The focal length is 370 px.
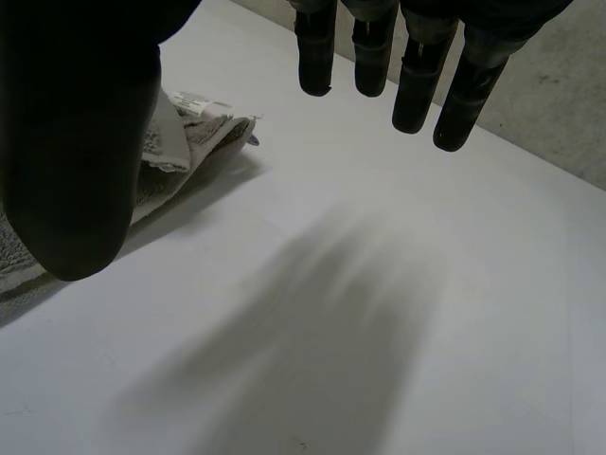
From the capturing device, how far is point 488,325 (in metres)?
0.253

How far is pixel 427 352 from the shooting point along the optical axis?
220mm

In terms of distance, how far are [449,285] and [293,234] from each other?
0.396 feet

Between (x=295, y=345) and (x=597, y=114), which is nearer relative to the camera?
(x=295, y=345)

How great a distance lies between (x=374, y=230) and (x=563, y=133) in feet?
1.656

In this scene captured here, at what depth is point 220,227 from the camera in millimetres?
246

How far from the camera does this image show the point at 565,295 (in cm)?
31.5

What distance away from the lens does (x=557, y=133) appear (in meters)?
0.605

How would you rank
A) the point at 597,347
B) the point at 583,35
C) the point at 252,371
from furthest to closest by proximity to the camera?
the point at 583,35 → the point at 597,347 → the point at 252,371

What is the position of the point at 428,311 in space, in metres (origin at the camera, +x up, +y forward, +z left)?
(-0.057, 0.245, -0.085)

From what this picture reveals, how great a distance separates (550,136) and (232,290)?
63.2 cm

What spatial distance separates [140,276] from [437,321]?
18.3 centimetres

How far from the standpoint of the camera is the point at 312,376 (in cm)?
18.9

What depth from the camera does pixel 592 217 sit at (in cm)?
48.2

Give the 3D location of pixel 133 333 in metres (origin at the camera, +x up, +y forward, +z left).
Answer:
(-0.052, 0.177, 0.080)

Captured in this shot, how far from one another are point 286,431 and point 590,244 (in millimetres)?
420

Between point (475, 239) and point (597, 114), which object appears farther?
point (597, 114)

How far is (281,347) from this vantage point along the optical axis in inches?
7.66

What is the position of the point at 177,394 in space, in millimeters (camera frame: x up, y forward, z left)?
(-75, 164, 54)

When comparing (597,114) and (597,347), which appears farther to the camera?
(597,114)

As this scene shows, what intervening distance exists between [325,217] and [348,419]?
0.148 metres

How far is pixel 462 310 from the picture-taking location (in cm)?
25.7

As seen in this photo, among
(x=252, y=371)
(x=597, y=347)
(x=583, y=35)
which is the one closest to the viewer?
(x=252, y=371)
